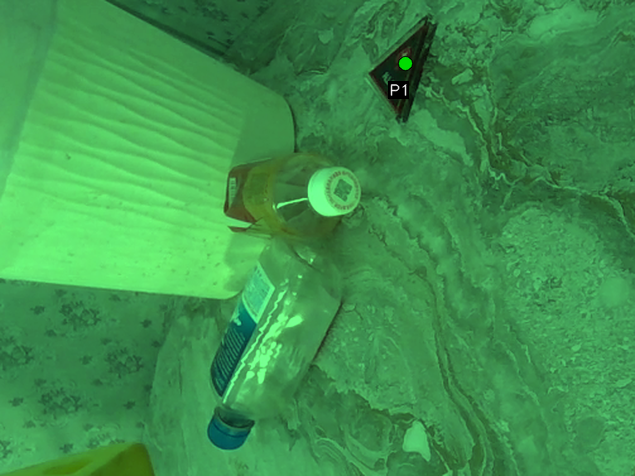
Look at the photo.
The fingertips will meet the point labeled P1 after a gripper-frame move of 0.010 m right, 0.062 m up and 0.274 m forward.
